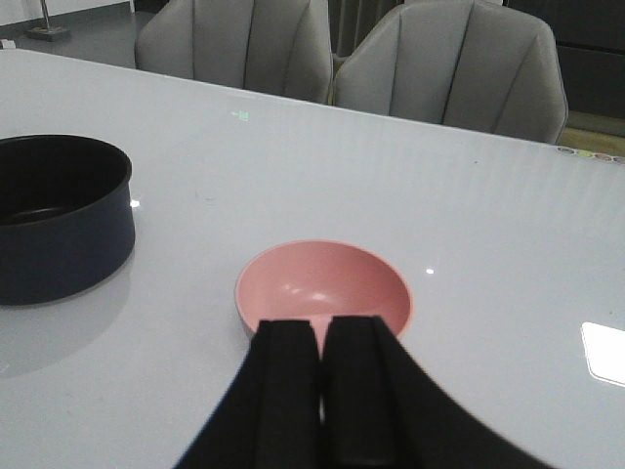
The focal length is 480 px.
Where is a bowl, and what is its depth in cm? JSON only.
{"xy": [315, 280], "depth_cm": 42.5}
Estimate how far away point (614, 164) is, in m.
0.75
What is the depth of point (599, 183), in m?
0.69
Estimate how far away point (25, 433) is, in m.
0.32
